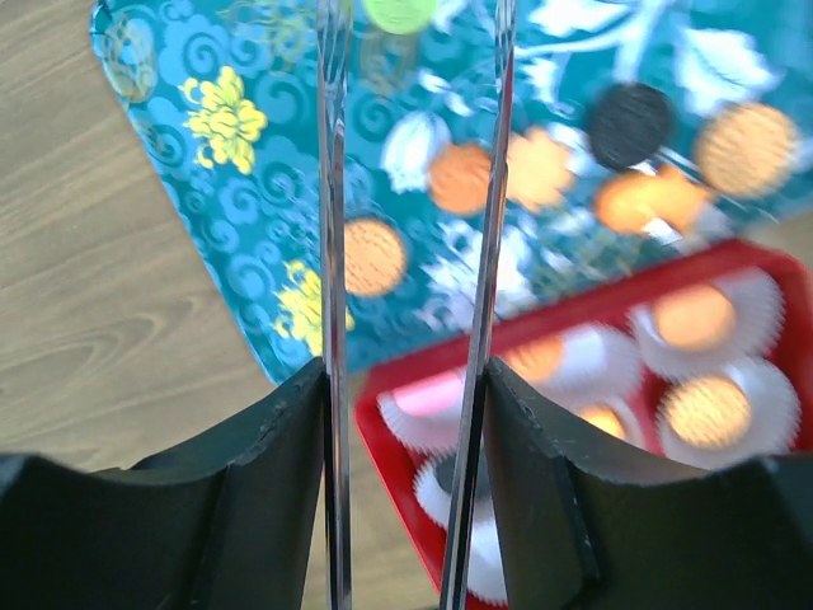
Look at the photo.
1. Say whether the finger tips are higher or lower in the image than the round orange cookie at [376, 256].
lower
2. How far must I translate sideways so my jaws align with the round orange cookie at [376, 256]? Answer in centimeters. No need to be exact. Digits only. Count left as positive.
2
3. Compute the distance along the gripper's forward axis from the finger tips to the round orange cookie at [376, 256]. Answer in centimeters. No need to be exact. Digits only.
14
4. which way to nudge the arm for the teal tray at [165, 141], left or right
left
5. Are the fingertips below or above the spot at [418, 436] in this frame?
above
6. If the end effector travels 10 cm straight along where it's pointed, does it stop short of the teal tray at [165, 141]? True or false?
true
